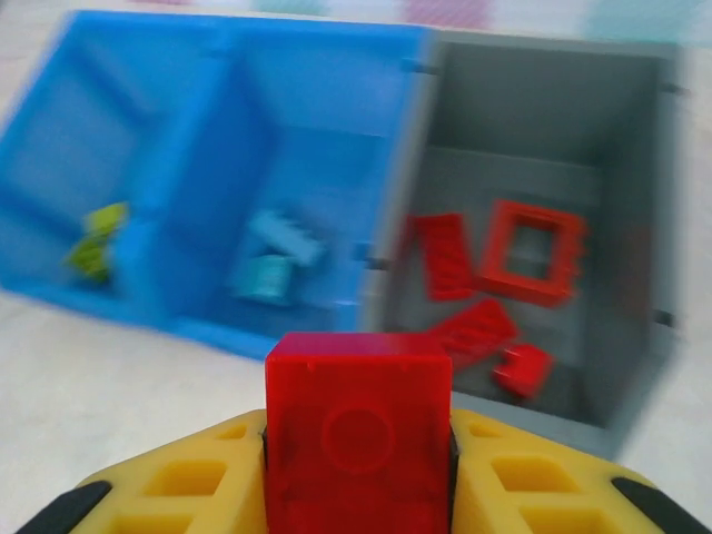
Q1. Point (151, 150) and point (187, 108): which one is nearer to the camera?
A1. point (187, 108)

Q2. Point (227, 313) and point (348, 388): which one is nearer to the camera?
A2. point (348, 388)

Q3. Point (191, 467) and point (371, 32): which one is nearer to the camera?
A3. point (191, 467)

Q4. Give me the depth of point (342, 376).
A4. about 2.9 inches

Q5. I'm wondering how far point (191, 467) is from point (371, 32).
A5. about 12.0 inches

Q6. Between point (342, 376) and point (151, 150), how far is it?
A6. about 17.2 inches

